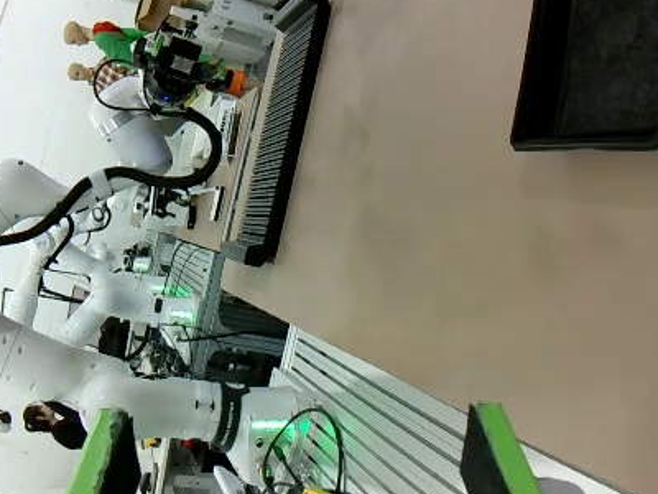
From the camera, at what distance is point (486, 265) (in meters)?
0.45

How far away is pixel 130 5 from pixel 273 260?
484.0cm

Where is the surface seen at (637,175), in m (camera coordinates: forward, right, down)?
(0.327, 0.189, -0.043)

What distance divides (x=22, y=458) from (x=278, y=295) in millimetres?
4830

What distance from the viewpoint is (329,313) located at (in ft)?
2.31

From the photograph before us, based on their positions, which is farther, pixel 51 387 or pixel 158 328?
pixel 158 328

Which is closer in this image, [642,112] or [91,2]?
[642,112]

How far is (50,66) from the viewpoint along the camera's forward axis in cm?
466.6

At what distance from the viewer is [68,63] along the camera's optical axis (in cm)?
473.1

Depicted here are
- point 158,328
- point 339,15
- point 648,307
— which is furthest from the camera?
point 158,328

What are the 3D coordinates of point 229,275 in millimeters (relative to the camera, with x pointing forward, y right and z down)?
(1180, -200, 58)

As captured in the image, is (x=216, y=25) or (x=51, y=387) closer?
(x=51, y=387)

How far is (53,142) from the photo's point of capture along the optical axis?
479.2cm

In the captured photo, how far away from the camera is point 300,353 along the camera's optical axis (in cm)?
113.4

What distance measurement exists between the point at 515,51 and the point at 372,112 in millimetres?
265

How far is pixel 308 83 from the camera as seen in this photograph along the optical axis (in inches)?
36.96

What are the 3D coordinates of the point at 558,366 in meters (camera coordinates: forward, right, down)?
(0.358, 0.149, 0.076)

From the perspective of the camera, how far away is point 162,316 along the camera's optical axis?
7.089 feet

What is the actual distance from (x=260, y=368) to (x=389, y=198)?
1.88 metres

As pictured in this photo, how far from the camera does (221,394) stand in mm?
1034

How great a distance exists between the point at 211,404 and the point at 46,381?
293 mm

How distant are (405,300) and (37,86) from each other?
5079mm

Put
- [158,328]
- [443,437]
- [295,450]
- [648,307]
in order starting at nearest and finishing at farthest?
[648,307] → [443,437] → [295,450] → [158,328]
